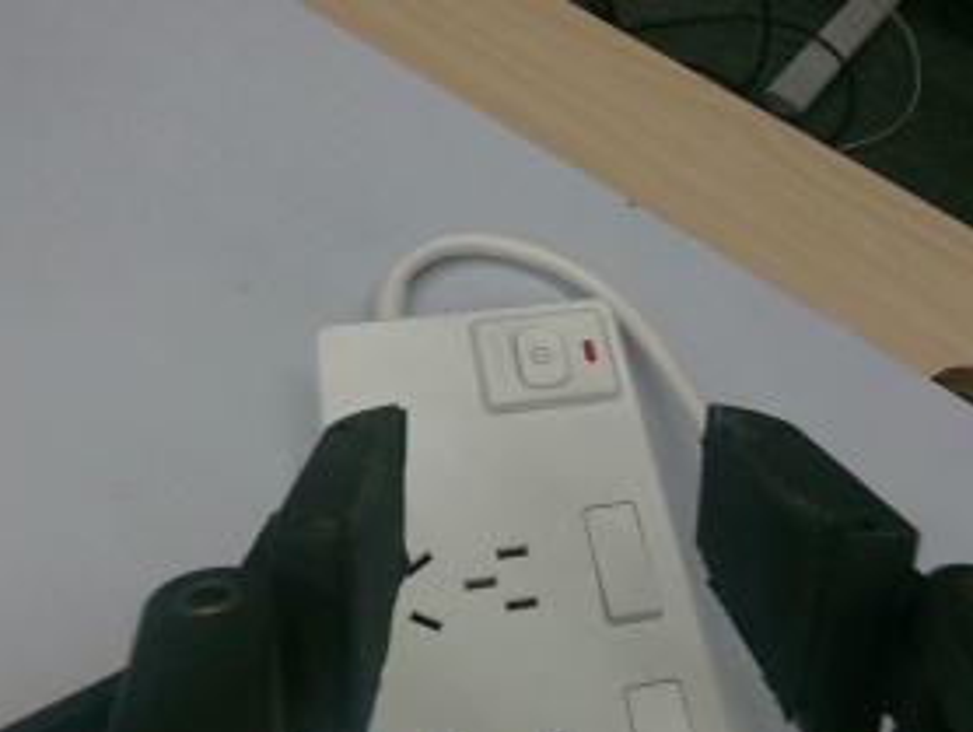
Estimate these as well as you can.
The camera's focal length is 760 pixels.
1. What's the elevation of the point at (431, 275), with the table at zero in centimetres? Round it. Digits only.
0
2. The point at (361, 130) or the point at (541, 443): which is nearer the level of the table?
point at (361, 130)
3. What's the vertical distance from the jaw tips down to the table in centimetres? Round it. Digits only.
10
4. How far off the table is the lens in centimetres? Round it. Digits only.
21
